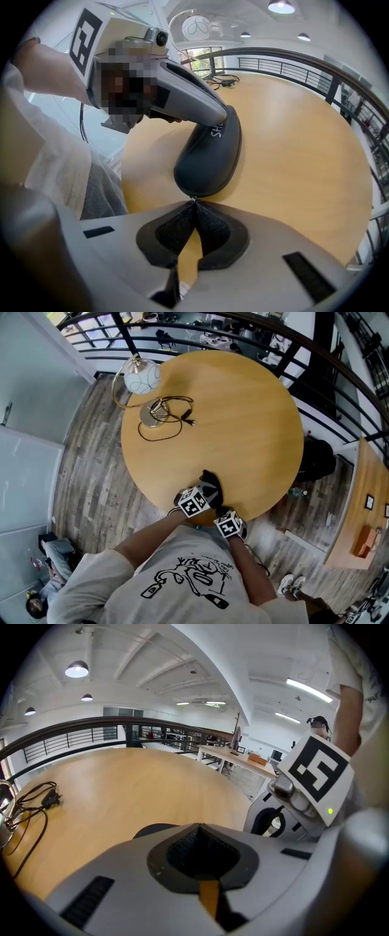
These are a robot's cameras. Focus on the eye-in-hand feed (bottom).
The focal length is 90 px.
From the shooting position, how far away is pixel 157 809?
19.0 centimetres

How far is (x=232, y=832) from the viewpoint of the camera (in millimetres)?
76

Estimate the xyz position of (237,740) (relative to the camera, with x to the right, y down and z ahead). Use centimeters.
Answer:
(112.2, -103.6, 221.7)

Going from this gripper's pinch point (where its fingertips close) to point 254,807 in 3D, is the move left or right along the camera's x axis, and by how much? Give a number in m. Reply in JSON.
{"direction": "right", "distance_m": 0.093}

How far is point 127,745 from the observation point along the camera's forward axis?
0.736 m

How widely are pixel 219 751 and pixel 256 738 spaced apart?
4838mm

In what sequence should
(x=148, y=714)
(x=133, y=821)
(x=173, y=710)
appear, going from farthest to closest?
(x=173, y=710) → (x=148, y=714) → (x=133, y=821)

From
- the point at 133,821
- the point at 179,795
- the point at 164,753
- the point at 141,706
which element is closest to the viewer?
the point at 133,821

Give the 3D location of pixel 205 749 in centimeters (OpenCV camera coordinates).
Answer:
(13.2, -39.7, 118.9)

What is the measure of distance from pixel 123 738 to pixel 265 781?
5913 mm

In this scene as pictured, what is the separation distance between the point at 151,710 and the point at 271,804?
22.064ft

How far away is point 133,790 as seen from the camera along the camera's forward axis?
22.3cm

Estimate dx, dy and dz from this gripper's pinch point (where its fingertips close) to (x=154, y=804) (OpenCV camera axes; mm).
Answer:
(-105, 5, 89)

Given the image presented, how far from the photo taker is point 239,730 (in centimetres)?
209.0

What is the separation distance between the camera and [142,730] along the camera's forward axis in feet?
15.132

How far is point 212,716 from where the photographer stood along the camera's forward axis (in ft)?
16.675

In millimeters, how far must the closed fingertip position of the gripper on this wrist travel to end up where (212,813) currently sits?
114

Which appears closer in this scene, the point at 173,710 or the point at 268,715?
the point at 268,715

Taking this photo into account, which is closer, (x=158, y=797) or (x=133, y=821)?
(x=133, y=821)

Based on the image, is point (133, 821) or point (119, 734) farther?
point (119, 734)

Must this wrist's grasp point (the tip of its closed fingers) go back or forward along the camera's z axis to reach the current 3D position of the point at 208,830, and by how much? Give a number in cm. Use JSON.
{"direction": "back", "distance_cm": 2.1}

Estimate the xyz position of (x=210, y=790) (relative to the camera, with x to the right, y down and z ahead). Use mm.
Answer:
(50, 38, 304)

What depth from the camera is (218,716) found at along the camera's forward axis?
16.308 ft

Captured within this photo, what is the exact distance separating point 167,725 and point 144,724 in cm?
27.8

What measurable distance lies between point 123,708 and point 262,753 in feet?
26.592

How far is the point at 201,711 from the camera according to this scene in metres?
5.179

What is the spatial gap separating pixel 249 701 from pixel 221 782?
4.379m
